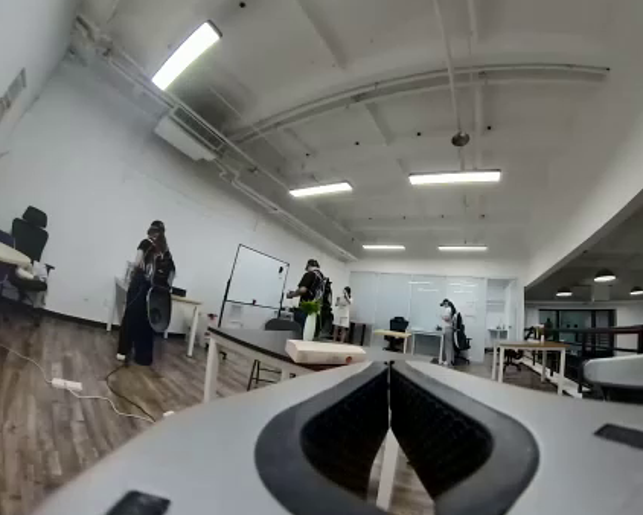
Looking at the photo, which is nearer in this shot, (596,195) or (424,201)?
(596,195)

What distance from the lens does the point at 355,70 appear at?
2163 millimetres

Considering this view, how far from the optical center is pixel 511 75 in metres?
1.426

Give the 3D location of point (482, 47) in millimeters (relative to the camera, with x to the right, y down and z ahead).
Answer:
(1383, -2044, 1331)

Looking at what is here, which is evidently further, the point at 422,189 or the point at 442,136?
the point at 422,189

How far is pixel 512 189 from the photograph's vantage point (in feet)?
10.989

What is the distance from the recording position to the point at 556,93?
1.376 meters

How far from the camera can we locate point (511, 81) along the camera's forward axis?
1440 millimetres

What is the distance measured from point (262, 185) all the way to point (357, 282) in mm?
3863

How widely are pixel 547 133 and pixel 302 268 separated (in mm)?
5943

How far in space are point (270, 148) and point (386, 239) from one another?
13.545 ft

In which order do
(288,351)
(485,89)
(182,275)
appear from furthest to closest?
(182,275) → (485,89) → (288,351)

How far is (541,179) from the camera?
275.5cm

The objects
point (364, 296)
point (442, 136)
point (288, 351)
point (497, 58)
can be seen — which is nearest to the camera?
point (288, 351)

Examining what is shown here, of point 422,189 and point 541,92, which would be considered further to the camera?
point 422,189

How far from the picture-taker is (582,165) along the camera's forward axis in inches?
63.41

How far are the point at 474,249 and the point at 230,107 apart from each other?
5.781m

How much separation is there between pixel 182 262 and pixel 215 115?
244.4 centimetres

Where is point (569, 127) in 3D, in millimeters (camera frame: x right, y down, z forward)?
(3173, -1789, 1635)

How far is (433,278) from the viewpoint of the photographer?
5.724 m

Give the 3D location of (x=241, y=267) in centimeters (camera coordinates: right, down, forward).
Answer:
(-129.7, 16.3, 382.0)

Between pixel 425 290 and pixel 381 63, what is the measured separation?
5.372 metres

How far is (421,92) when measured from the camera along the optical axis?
2.278m
